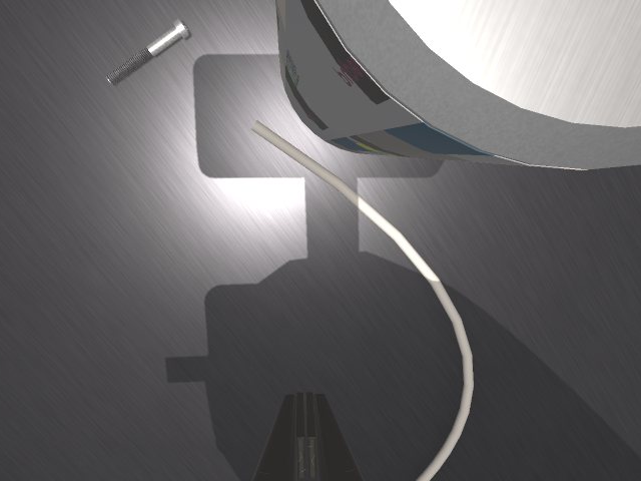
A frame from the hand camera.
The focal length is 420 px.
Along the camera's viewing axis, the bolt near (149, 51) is 14.2 cm out.
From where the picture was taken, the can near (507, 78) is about 3.9 cm away.
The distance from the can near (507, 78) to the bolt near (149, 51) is 13.7 cm.
